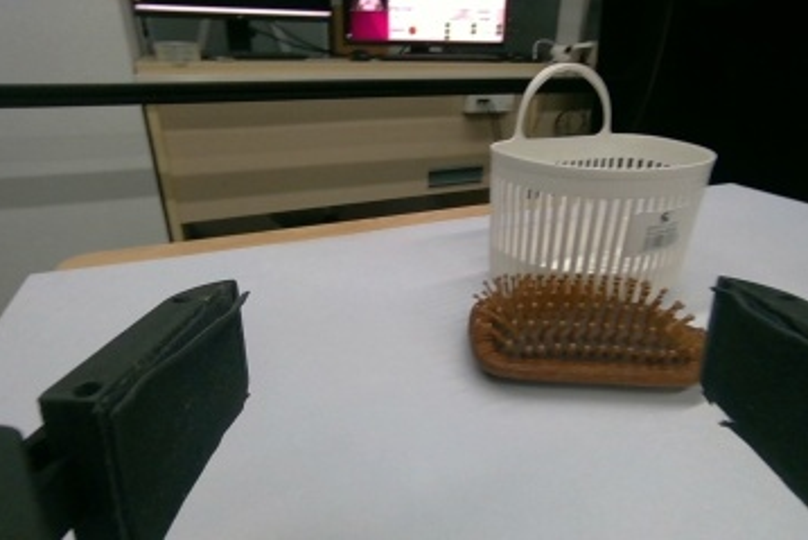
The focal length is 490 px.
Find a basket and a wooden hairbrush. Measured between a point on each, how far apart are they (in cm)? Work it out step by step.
Basket: pixel (594, 195), depth: about 29.6 cm
Wooden hairbrush: pixel (565, 328), depth: about 26.8 cm
Gap in the image plane: about 8.1 cm
Depth gap = 29.6 - 26.8 = 2.8 cm
Straight-line distance = sqrt(gap in the image plane^2 + depth gap^2) = sqrt(8.1^2 + 2.8^2) = 8.6 cm
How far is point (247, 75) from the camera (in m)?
1.235
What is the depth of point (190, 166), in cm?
133.3
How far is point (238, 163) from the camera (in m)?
1.380
